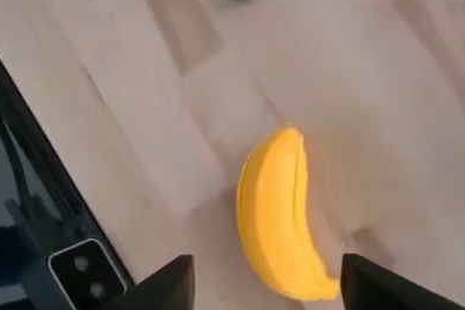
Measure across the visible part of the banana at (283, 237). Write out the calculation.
Actual span ≈ 8.4 cm
Opposite edges: (260, 143), (298, 299)
Span in the image = √((298 − 260)² + (299 − 143)²) = 161 px
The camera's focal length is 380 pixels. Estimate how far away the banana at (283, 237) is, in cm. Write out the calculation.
Depth = focal length × actual span / span in the image = 380 × 8.4 / 161 = 19.8 cm
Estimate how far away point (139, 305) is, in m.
0.073
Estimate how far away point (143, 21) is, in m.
0.222
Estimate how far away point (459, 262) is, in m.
0.201
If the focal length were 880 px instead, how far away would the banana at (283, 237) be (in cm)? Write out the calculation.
Depth = focal length × actual span / span in the image = 880 × 8.4 / 161 = 45.9 cm
